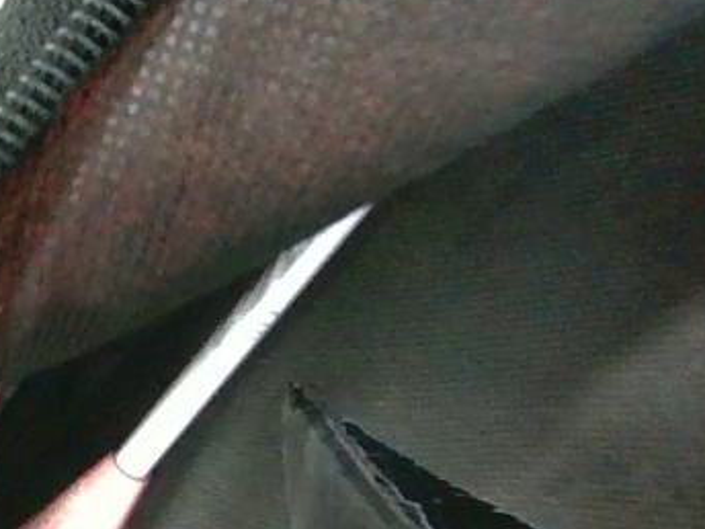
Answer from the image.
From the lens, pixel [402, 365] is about 8 inches away.
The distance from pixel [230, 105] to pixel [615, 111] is 4 inches.
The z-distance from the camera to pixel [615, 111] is 7 inches.
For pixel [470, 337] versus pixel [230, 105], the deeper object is pixel [470, 337].
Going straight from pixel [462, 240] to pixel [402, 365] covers 1 inch.
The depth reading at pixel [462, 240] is 7 inches.
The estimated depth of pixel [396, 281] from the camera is 8 inches.
